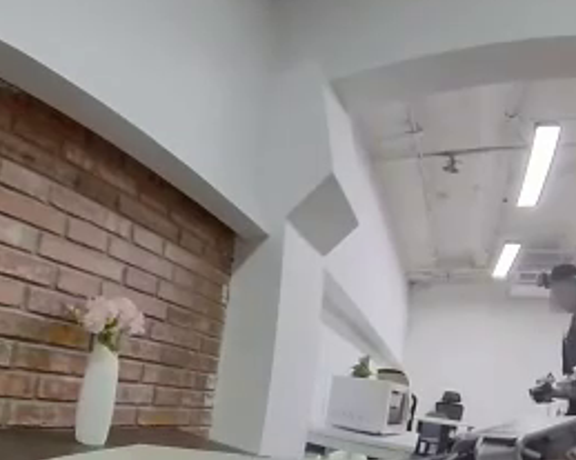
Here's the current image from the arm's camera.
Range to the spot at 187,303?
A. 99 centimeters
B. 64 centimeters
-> A
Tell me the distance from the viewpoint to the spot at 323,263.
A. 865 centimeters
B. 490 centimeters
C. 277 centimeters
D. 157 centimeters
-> D
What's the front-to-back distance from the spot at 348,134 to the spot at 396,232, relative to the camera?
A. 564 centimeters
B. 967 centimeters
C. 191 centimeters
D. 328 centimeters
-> D
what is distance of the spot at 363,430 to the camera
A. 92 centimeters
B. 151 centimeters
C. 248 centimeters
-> B
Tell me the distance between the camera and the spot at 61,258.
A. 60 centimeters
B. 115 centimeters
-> A
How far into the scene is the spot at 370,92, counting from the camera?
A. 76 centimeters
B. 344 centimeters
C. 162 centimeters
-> C
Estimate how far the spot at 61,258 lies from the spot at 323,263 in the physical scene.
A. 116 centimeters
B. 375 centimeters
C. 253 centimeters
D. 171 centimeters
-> A
